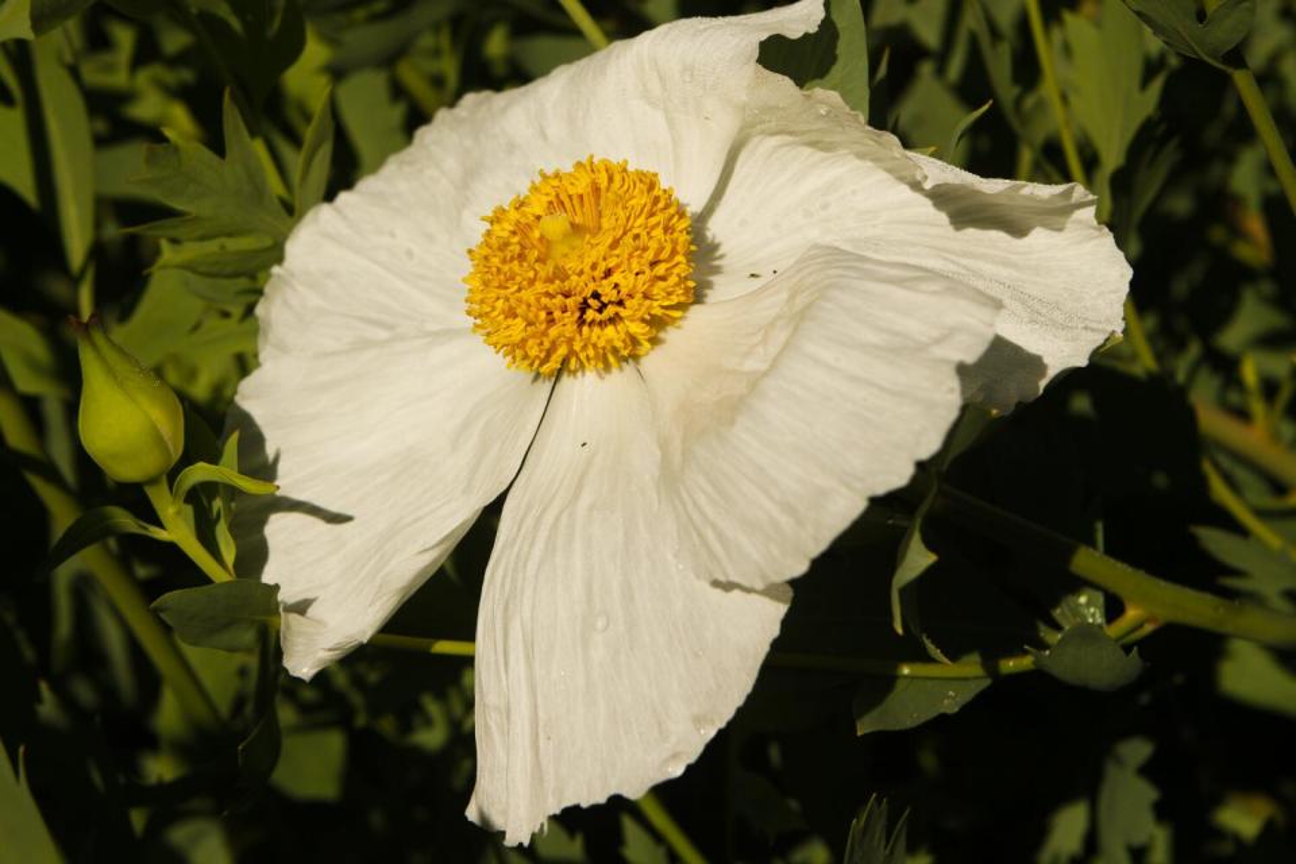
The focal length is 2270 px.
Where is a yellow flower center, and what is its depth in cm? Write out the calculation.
Position in the image: (581, 270)
Edges: (478, 332), (681, 205)
Apparent span = √((681 - 478)² + (332 - 205)²) = 239 px
True span ≈ 3.6 cm
Distance = focal length · true span / apparent span = 2270 · 3.6 / 239 = 34.2 cm
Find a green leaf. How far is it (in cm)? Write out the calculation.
Position in the image: (65, 150)
Edges: (51, 34), (78, 274)
Apparent span = √((78 - 51)² + (274 - 34)²) = 242 px
True span ≈ 4.3 cm
Distance = focal length · true span / apparent span = 2270 · 4.3 / 242 = 40.3 cm
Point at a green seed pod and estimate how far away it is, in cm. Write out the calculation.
Position in the image: (124, 411)
Edges: (85, 321), (155, 477)
Apparent span = √((155 - 85)² + (477 - 321)²) = 171 px
True span ≈ 2.3 cm
Distance = focal length · true span / apparent span = 2270 · 2.3 / 171 = 30.5 cm
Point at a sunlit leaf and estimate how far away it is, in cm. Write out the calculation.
Position in the image: (212, 188)
Edges: (143, 169), (290, 220)
Apparent span = √((290 - 143)² + (220 - 169)²) = 156 px
True span ≈ 2.5 cm
Distance = focal length · true span / apparent span = 2270 · 2.5 / 156 = 36.4 cm
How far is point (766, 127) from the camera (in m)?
0.34
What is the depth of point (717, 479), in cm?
30.5
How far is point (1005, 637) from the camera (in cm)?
33.8
